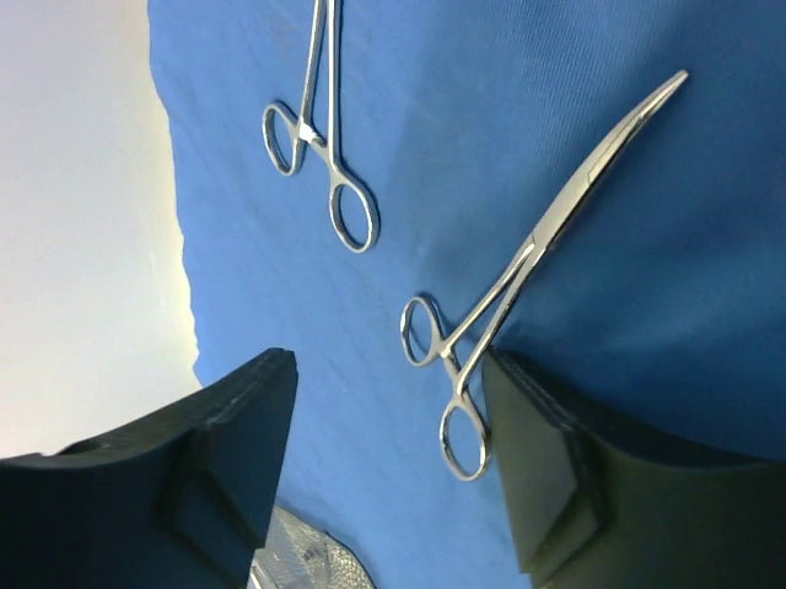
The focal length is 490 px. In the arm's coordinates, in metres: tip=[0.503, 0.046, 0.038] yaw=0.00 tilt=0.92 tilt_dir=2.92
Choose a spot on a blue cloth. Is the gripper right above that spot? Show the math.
Blue cloth: pixel (475, 103)
Spot straight below the gripper: (445, 317)
Offset right in the picture: about 0.002 m
Offset up in the picture: about 0.071 m
Picture right, in the arm's axes = (cos(yaw), sin(yaw)) = (cos(0.00), sin(0.00)) = (1.000, 0.000)
Picture up, in the arm's axes = (-sin(yaw), cos(yaw)) = (0.000, 1.000)
Move = offset right * picture right + offset up * picture up = 0.002 * (1.000, 0.000) + 0.071 * (0.000, 1.000) = (0.002, 0.071) m
Target = tip + move = (0.503, 0.046) + (0.002, 0.071) = (0.505, 0.117) m
Length of the move = sqrt(0.002^2 + 0.071^2) = 0.071 m
Lined up (within 0.02 m)? 0.071 >= 0.02, so no
